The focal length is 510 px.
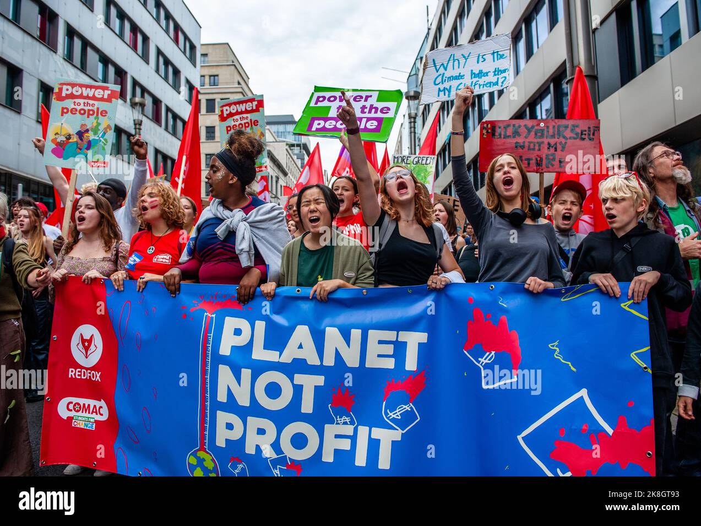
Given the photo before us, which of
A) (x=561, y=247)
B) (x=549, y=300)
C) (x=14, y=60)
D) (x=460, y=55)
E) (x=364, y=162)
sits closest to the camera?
(x=549, y=300)

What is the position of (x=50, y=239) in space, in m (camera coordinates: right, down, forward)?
(-3.37, -0.26, 5.73)

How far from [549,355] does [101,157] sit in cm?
448

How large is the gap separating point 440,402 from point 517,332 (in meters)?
0.55

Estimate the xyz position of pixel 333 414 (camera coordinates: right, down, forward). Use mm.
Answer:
(-95, 843, 2843)

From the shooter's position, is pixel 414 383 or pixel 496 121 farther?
pixel 496 121

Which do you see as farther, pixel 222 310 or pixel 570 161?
pixel 570 161

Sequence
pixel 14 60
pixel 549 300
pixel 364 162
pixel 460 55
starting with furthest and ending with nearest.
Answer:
pixel 14 60
pixel 460 55
pixel 364 162
pixel 549 300

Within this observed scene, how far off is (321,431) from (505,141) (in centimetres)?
274

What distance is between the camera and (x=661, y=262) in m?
2.80

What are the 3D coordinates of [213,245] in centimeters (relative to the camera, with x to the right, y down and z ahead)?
(-91, -11, 340)

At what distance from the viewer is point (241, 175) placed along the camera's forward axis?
357 cm

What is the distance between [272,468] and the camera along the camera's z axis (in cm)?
287

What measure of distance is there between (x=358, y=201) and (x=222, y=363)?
1.97 metres

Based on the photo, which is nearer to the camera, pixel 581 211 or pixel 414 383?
pixel 414 383

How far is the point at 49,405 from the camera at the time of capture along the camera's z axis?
11.3 ft

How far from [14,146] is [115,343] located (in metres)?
17.5

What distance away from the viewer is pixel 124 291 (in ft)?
11.3

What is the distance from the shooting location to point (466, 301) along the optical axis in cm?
279

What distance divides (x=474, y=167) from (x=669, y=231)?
22.6 m

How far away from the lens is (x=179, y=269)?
3.32 m

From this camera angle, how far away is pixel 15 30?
684 inches

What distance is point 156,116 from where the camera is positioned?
32965 millimetres
